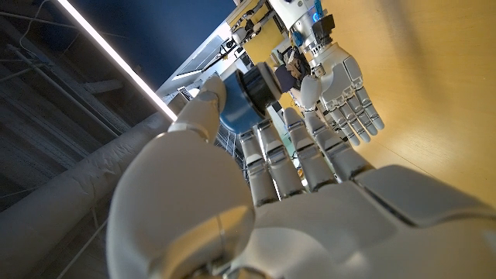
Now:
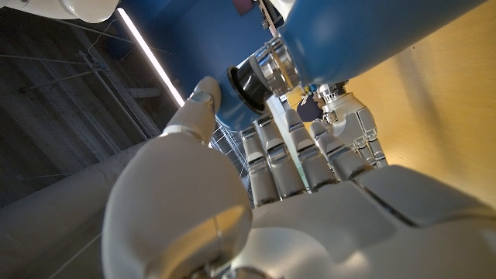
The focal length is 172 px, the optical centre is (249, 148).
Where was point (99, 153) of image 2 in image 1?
[65, 161]
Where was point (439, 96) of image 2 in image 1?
[419, 23]
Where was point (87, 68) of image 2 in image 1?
[24, 65]
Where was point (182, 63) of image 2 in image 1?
[141, 46]
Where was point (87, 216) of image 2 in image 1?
[70, 227]
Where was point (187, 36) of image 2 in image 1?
[140, 15]
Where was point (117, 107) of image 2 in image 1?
[74, 106]
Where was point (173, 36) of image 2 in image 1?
[125, 16]
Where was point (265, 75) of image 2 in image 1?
moved
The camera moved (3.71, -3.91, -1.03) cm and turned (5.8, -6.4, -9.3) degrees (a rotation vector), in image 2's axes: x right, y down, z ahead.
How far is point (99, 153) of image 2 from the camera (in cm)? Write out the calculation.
Same point in image 1: (65, 161)
Lens distortion: small
With the camera's turn undone = (65, 161) rotated by (-5.8, 6.4, 9.3) degrees = (100, 151)
Shift in y = 151 - 153 = -2 px, too small to triangulate
Estimated depth ≈ 241.0 cm
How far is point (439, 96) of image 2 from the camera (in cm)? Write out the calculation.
Same point in image 1: (419, 23)
Lens distortion: small, but non-square pixels can throw off triangulation
Estimated depth ≈ 30.4 cm
